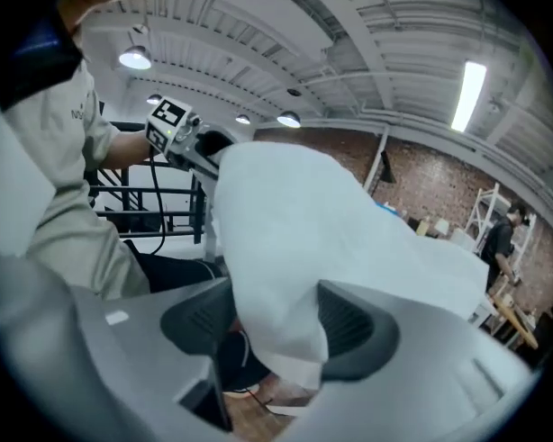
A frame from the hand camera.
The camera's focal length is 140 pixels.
Input: Okay, the spot at pixel column 361, row 144 versus the spot at pixel column 232, row 116: which one's closer to the camera? Format: JSON
Output: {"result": "spot at pixel column 361, row 144"}
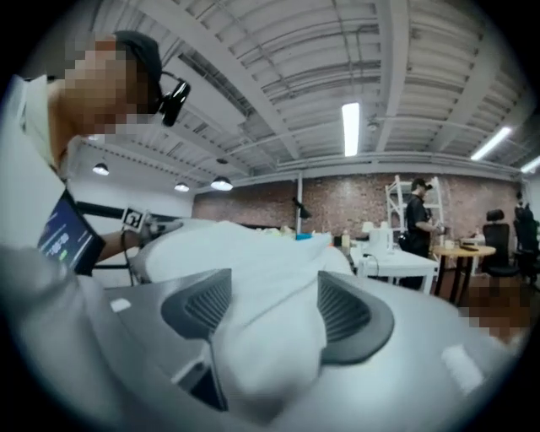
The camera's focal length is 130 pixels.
Input: Okay, the spot at pixel column 231, row 128 versus the spot at pixel column 183, row 194: which one's closer to the camera? Format: JSON
Output: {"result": "spot at pixel column 231, row 128"}
